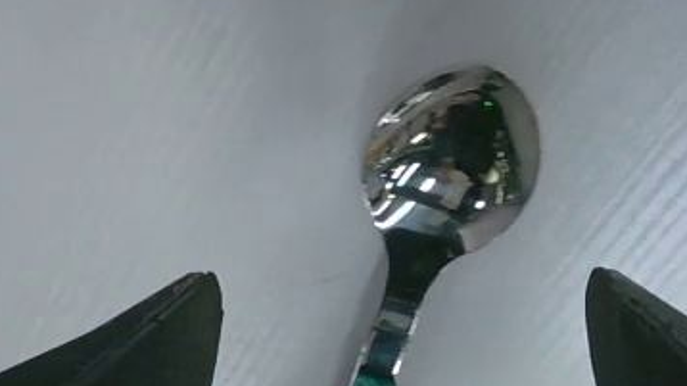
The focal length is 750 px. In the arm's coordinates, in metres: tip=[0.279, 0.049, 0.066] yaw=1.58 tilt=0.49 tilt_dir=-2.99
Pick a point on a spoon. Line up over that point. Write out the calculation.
Spoon: at (451, 160)
Going straight down, the gripper lands at: (412, 221)
Gap right in the image ≈ 0.009 m
Gap up in the image ≈ 0.018 m
Image right, in the arm's axes = (cos(yaw), sin(yaw)) = (cos(1.58), sin(1.58)) = (-0.009, 1.000)
Image up, in the arm's axes = (-sin(yaw), cos(yaw)) = (-1.000, -0.009)
Move = gap right * image right + gap up * image up = 0.009 * (-0.009, 1.000) + 0.018 * (-1.000, -0.009) = (-0.018, 0.009) m
Target = tip + move = (0.279, 0.049) + (-0.018, 0.009) = (0.261, 0.058) m
Length of the move = sqrt((-0.018)^2 + 0.009^2) = 0.02012 m
Lined up before moving (within 0.02 m)? 0.02012 >= 0.02, so no
